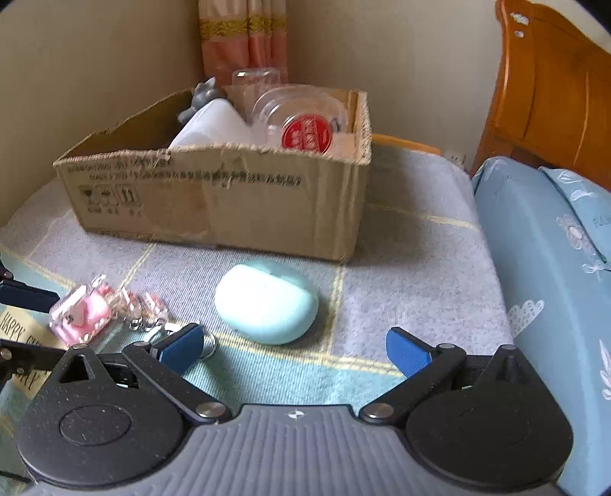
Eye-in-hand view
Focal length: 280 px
Prompt: Depth to the spot at column 483, row 179, please. In cm, please. Use a full sentence.
Response: The camera is separated from the spot at column 483, row 179 by 71.9 centimetres.

Prompt: Depth to the spot at column 224, row 165, please. In cm, please. Use a full sentence.
Response: The camera is separated from the spot at column 224, row 165 by 15.0 centimetres.

Prompt: Depth to the spot at column 264, row 18, please. In cm, please. Use a full sentence.
Response: The camera is separated from the spot at column 264, row 18 by 52.4 centimetres.

